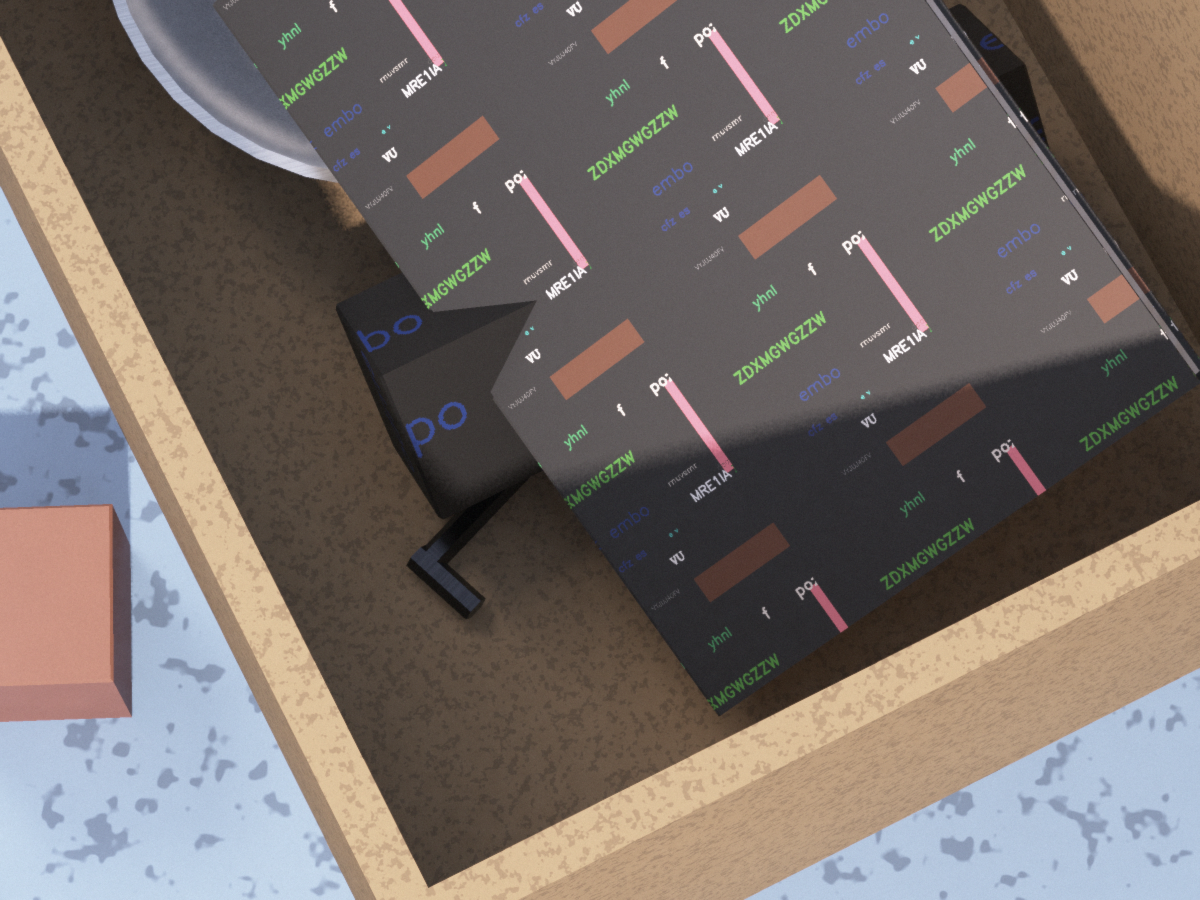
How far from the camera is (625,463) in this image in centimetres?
98.4

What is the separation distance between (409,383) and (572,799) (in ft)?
0.366

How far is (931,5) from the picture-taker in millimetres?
948

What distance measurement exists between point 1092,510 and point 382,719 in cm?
18.3

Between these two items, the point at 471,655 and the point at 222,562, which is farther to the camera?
the point at 471,655

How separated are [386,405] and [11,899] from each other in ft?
0.494

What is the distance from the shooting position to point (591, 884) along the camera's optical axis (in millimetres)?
866

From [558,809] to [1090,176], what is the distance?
21.0 cm

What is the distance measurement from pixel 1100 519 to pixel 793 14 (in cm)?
16.2

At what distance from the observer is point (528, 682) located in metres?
1.019

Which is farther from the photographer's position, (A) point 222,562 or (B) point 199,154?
(B) point 199,154

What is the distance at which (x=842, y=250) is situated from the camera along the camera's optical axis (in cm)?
95.7

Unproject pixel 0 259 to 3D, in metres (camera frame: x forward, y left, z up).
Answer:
(1.050, 0.151, 0.048)

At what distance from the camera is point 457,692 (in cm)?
101.9

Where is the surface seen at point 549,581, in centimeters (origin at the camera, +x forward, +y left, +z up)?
(102.6, 1.2, -3.2)

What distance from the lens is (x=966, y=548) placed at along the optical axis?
102.9 centimetres

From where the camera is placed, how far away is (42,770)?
1.016m

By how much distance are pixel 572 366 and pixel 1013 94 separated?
0.414 feet

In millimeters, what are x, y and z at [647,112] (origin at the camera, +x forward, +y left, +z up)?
(966, -11, 78)

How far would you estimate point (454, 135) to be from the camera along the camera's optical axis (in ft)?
3.224
